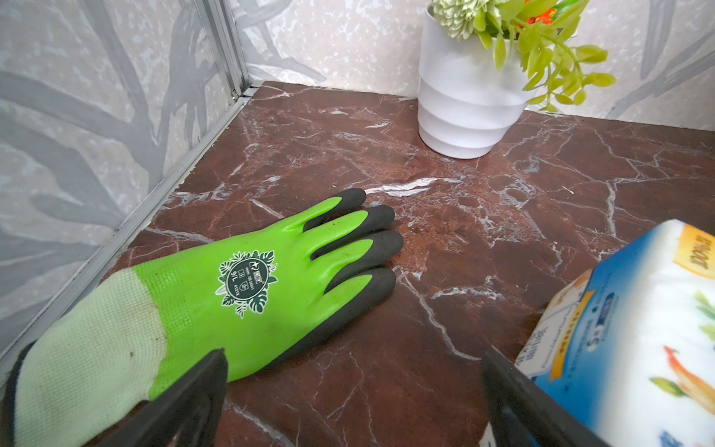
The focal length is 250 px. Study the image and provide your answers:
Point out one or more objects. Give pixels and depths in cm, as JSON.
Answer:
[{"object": "green glove", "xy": [248, 286], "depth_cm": 16.8}, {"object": "pack", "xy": [638, 348], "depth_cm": 8.6}]

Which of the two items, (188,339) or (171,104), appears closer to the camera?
(188,339)

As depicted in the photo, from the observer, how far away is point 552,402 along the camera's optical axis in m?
0.069

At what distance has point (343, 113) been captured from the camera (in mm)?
340

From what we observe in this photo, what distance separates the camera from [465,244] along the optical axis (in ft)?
0.713

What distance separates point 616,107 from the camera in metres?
0.375

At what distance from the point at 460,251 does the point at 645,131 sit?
1.159 ft

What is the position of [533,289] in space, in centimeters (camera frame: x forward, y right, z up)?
(19.4, 13.8, -4.9)

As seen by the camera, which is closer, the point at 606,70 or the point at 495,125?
the point at 495,125

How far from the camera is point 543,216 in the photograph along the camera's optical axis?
24.0cm

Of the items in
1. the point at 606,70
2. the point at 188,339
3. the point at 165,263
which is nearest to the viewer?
the point at 188,339

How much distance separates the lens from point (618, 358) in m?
0.088

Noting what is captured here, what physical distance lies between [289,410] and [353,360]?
1.74 inches

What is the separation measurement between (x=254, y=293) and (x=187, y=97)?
31.6 cm

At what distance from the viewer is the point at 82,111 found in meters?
0.230

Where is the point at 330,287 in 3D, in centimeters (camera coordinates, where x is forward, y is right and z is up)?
(17.1, -1.7, -4.2)

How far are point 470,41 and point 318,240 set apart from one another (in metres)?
0.178

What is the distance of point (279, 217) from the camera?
228 mm
